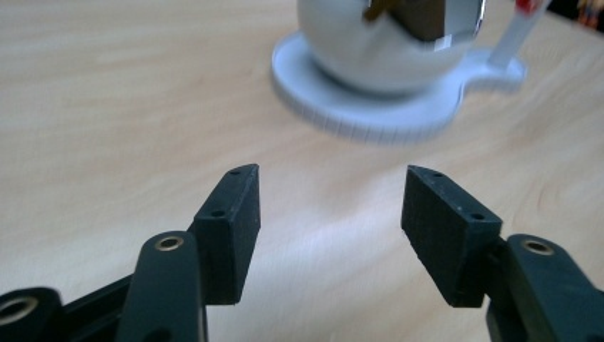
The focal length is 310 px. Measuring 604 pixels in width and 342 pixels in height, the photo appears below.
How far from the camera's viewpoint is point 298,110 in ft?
0.786

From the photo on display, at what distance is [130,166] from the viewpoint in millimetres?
190

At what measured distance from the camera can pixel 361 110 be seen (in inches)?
9.20

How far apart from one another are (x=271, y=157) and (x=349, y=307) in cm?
10.6

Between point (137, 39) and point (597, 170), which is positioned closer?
point (597, 170)

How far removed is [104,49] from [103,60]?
0.064ft

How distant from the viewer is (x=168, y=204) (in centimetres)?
17.5

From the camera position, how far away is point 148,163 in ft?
0.633

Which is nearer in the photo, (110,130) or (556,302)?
(556,302)

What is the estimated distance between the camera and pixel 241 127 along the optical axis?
0.226m

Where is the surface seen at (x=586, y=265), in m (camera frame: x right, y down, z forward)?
(0.167, 0.055, 0.180)

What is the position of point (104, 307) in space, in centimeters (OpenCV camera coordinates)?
(-4.0, 2.7, 6.2)

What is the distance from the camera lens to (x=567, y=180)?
228mm

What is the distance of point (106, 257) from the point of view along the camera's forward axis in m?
0.151

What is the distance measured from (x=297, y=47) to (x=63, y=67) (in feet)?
0.637

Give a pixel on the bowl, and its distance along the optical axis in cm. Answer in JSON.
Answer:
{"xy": [371, 50], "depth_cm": 20.1}

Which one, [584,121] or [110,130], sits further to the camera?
[584,121]

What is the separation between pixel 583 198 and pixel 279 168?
21.5cm
